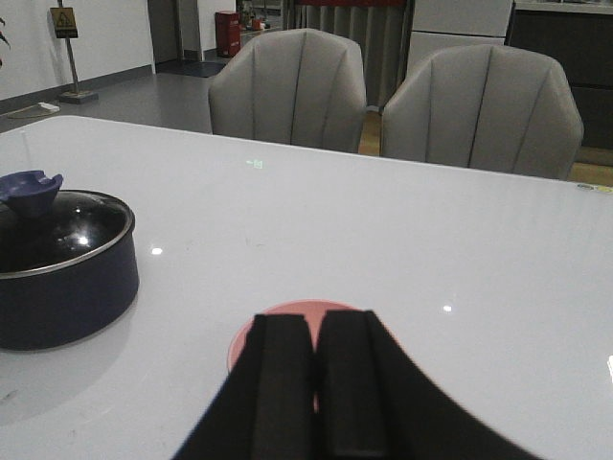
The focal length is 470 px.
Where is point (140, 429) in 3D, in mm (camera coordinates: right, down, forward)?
(-126, 162, 366)

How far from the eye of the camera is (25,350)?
1.429ft

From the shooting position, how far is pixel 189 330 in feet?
1.531

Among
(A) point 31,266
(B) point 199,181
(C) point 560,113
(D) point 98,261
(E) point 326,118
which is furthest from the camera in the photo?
(E) point 326,118

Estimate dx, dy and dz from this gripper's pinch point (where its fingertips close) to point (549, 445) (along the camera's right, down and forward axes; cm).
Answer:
(18.5, 14.1, 24.7)

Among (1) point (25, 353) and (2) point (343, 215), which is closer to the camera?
(1) point (25, 353)

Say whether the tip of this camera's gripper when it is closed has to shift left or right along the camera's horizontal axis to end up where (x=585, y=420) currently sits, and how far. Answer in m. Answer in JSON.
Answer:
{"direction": "right", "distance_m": 0.226}

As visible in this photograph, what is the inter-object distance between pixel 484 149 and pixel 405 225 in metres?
0.704

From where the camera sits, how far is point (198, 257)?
0.584m

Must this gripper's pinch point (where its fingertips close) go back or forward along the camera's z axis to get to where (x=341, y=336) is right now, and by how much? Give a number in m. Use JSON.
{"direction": "back", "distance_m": 0.019}

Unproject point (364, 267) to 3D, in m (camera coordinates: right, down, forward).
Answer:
(0.074, 0.060, 0.577)

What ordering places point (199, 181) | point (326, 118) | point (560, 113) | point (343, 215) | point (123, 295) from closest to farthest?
point (123, 295)
point (343, 215)
point (199, 181)
point (560, 113)
point (326, 118)

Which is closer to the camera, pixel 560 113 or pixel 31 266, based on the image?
pixel 31 266

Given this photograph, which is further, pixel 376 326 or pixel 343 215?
pixel 343 215

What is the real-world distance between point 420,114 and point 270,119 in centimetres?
46.2

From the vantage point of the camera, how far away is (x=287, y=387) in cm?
8.3

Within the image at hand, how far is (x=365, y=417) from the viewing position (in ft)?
0.253

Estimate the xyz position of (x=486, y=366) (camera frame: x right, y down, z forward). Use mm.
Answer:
(168, 136, 437)

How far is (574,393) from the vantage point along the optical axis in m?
0.410

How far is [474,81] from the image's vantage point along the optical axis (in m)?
1.252

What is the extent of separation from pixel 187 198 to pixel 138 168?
16.7 cm

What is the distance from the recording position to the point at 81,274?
0.417 meters

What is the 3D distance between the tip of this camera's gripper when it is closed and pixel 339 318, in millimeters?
16

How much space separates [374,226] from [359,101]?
0.695 metres

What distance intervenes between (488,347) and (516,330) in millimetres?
47

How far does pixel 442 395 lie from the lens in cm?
8.1
